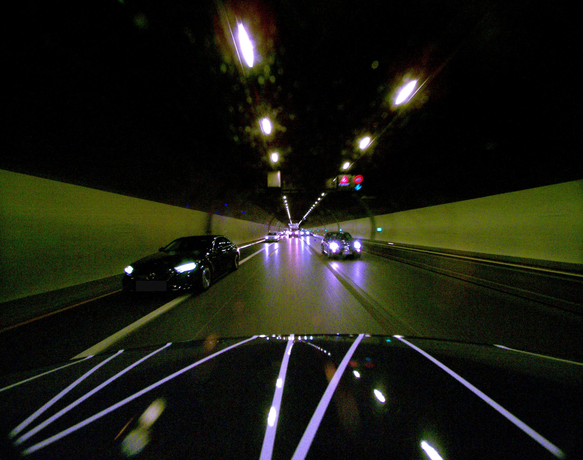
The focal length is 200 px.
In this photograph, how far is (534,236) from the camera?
8.60 metres

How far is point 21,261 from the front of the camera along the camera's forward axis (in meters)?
5.01

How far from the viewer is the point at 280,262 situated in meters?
10.9

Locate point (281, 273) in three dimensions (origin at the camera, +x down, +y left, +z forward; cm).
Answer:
(161, 42, 804)

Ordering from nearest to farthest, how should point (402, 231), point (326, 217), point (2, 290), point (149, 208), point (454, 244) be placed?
point (2, 290)
point (149, 208)
point (454, 244)
point (402, 231)
point (326, 217)

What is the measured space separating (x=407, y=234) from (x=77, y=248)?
20.7 m

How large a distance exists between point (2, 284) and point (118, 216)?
145 inches

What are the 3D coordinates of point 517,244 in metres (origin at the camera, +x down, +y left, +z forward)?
(0.55, -10.11, 9.19)

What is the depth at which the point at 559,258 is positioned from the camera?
769cm

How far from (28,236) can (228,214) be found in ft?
49.2

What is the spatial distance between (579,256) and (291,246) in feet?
55.1

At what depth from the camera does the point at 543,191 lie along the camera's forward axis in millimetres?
8099

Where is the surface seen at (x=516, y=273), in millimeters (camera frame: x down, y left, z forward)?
(1365, -7470, 6815)

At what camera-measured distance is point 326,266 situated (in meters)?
9.06

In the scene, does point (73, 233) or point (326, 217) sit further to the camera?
point (326, 217)

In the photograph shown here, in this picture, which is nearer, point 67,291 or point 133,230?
point 67,291

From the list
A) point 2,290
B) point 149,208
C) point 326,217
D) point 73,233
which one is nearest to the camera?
point 2,290

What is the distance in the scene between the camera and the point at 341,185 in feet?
62.4

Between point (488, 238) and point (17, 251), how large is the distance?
17.8 m

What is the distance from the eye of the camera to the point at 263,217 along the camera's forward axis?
134ft

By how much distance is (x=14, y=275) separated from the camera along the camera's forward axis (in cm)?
481

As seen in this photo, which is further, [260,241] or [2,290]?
[260,241]

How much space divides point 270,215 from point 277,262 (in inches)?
1422
